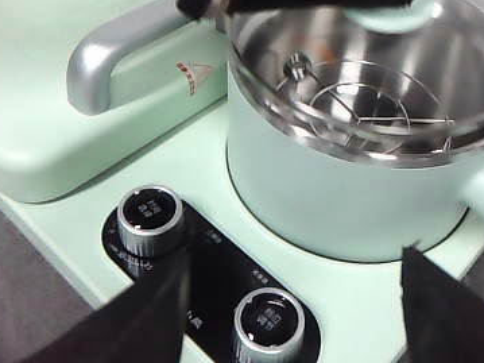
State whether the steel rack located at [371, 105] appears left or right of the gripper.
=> right
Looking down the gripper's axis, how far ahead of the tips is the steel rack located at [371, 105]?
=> 240 millimetres
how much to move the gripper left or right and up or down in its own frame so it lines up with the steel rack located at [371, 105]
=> right: 46 millimetres and down: 50 millimetres
